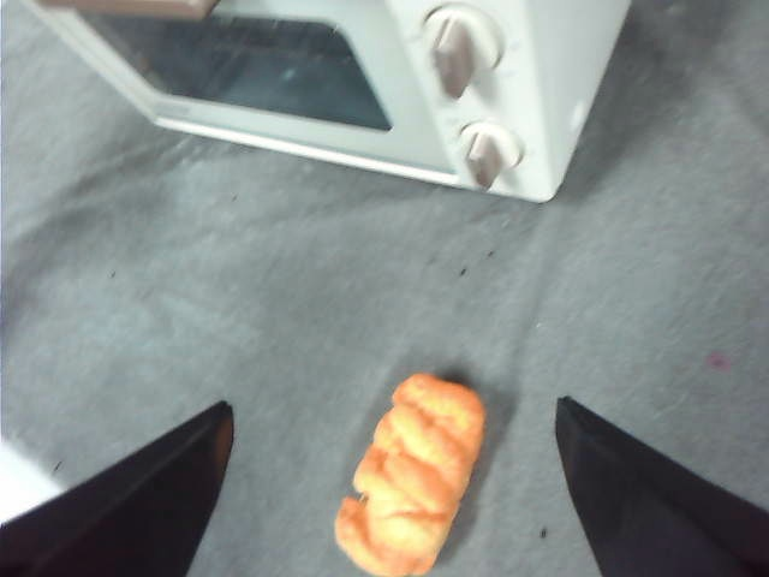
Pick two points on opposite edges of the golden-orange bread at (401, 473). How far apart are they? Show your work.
Actual size ~ 5.7 cm
Endpoints: (362, 457), (460, 497)
Size in the image = sqrt((460 - 362)**2 + (497 - 457)**2) = 106 px
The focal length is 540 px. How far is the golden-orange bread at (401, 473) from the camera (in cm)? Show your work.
Depth = focal length * actual size / size in the image = 540 * 5.7 / 106 = 29.0 cm
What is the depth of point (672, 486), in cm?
8.3
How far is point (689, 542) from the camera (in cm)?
7.6
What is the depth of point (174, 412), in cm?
39.3
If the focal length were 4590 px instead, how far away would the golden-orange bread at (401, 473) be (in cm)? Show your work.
Depth = focal length * actual size / size in the image = 4590 * 5.7 / 106 = 246.8 cm
